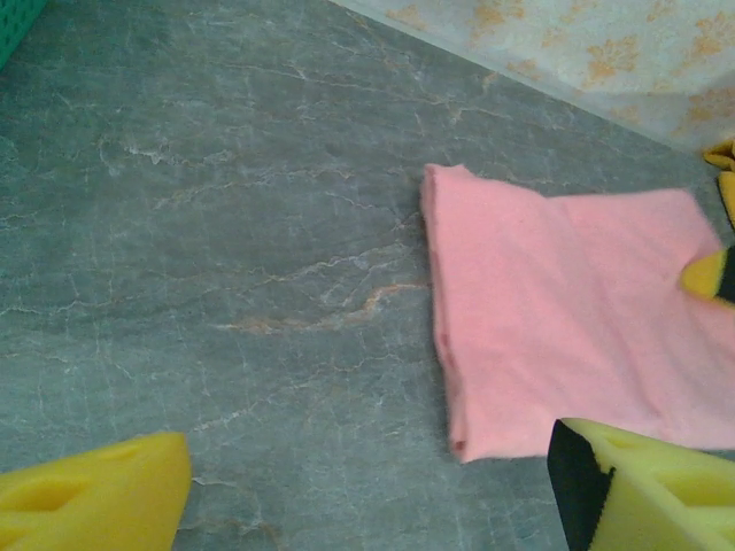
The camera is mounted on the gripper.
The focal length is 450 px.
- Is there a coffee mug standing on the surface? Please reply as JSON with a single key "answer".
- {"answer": "no"}
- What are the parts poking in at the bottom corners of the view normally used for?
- They are gripper fingers, used for grasping and holding things.
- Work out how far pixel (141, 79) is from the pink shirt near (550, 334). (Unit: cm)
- around 32.3 cm
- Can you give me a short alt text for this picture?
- A folded pink cloth lies on a grey-green marbled surface, with yellow gripper fingers in view.
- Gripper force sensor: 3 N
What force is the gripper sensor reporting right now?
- 3 N
